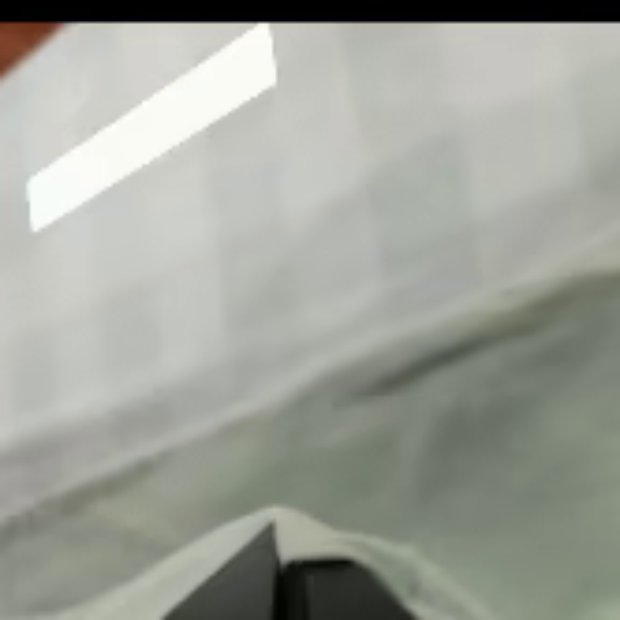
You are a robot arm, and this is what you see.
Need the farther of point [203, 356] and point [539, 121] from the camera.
Point [203, 356].

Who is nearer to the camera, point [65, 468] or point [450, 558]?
Point [450, 558].

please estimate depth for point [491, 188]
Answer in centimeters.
29.2 cm.

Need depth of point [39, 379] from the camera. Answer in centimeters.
43.6 cm.

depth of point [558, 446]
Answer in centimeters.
26.2 cm.

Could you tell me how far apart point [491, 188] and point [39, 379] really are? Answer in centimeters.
25.8 cm.

